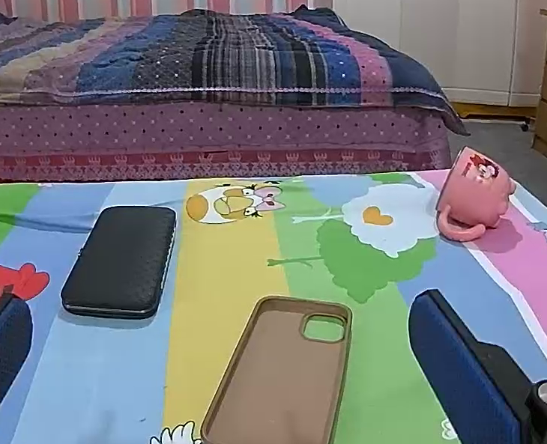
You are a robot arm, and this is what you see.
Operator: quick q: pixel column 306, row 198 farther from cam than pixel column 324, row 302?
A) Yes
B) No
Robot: A
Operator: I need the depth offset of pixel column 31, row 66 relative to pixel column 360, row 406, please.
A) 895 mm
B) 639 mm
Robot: A
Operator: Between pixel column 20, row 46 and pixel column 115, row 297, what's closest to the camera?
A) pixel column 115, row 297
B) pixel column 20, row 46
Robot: A
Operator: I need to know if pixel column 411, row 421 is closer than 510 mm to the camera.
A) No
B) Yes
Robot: B
